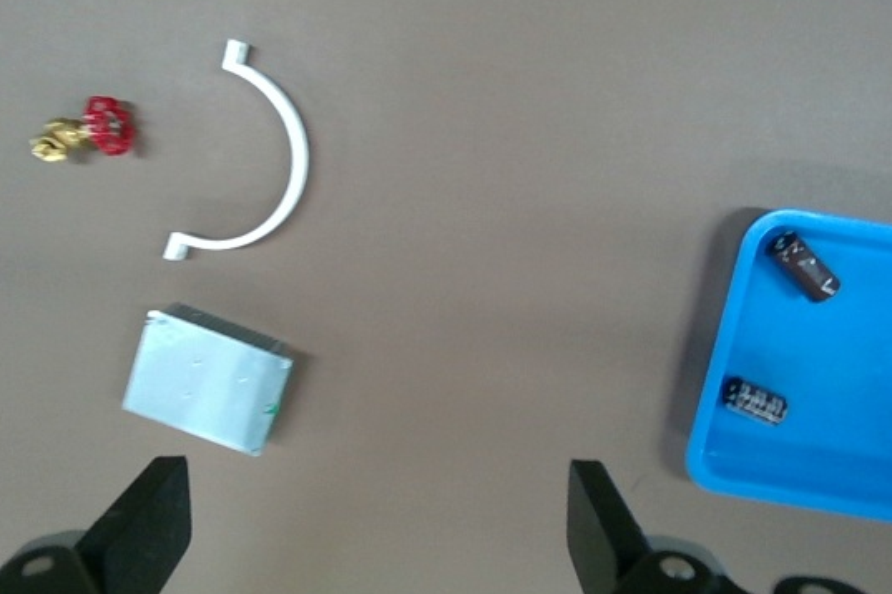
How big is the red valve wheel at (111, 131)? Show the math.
Physical size ≈ 4.8 cm
Opposite edges: (100, 97), (119, 154)
Size in pixels = √((119 - 100)² + (154 - 97)²) = 60 px
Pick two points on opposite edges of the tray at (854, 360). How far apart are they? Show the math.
Physical size ≈ 25.7 cm
Opposite edges: (812, 506), (861, 221)
Size in pixels = √((861 - 812)² + (506 - 221)²) = 289 px
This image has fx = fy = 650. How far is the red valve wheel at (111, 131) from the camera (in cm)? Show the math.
Depth = focal length × physical size / size in pixels = 650 × 4.8 / 60 = 52.0 cm
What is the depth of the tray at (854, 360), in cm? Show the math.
Depth = focal length × physical size / size in pixels = 650 × 25.7 / 289 = 57.8 cm
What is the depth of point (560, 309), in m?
0.585
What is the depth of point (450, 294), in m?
0.584
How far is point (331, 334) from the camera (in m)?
0.594
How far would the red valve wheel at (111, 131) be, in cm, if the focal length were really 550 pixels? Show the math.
Depth = focal length × physical size / size in pixels = 550 × 4.8 / 60 = 44.0 cm
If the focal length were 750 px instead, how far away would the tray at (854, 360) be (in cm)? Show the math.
Depth = focal length × physical size / size in pixels = 750 × 25.7 / 289 = 66.7 cm
